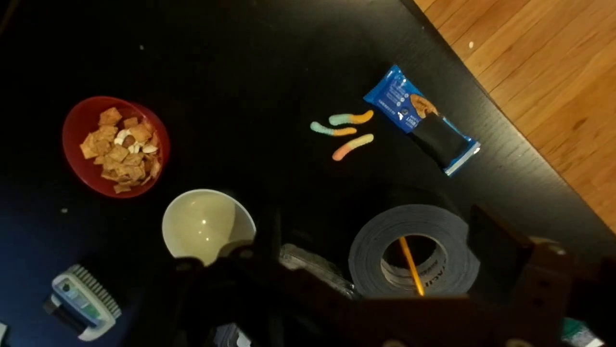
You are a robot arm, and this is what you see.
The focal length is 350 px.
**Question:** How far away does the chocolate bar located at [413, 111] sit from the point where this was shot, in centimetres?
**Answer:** 40.0 centimetres

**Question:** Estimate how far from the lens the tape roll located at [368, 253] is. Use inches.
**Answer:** 16.6 inches

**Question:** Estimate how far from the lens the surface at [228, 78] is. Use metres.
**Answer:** 0.418 metres

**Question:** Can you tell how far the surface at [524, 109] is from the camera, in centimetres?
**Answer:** 113.1 centimetres

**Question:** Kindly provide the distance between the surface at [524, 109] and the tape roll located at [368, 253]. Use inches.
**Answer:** 38.9 inches

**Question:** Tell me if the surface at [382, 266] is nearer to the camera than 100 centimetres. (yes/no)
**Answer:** Yes

